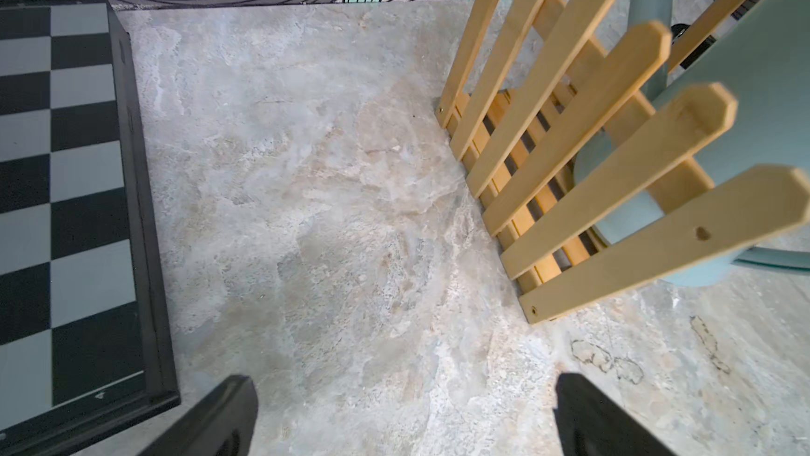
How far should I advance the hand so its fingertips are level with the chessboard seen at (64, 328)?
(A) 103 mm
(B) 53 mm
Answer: B
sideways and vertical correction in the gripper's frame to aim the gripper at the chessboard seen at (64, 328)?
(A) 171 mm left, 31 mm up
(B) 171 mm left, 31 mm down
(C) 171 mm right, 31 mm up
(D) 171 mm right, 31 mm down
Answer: B
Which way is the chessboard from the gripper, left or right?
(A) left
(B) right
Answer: A
